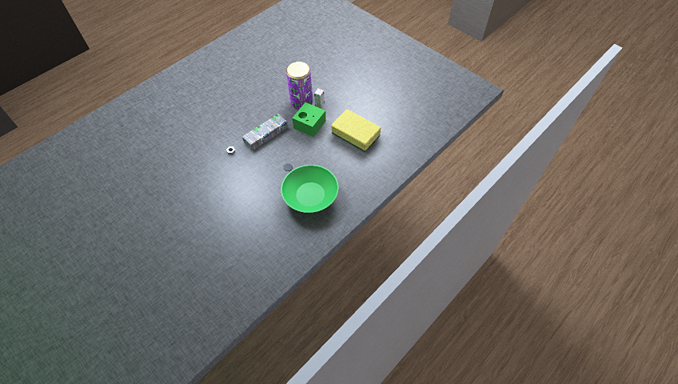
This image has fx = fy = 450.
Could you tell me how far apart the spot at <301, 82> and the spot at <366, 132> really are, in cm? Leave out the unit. 21.8
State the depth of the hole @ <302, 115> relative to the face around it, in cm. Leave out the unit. 1.4
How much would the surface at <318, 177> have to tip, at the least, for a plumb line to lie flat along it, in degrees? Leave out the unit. 53
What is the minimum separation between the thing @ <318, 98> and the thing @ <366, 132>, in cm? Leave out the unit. 7.9
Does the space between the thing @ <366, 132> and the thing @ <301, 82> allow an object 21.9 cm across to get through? no
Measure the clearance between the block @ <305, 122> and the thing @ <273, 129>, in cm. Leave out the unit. 1.6
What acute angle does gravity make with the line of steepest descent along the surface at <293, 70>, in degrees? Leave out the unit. 89
